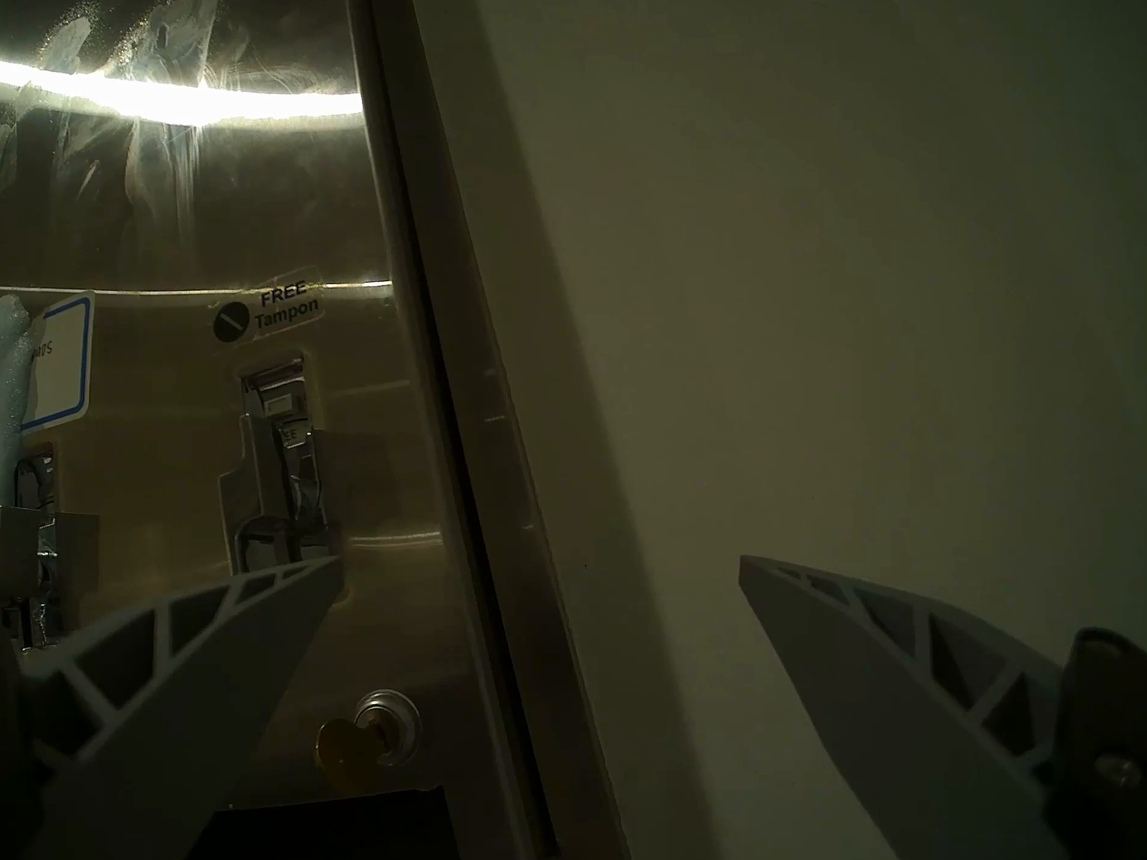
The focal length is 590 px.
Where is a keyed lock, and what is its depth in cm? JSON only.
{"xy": [364, 743], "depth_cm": 16.4}
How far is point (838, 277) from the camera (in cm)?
24.4
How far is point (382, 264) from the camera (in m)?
0.21
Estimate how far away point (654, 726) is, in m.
0.21
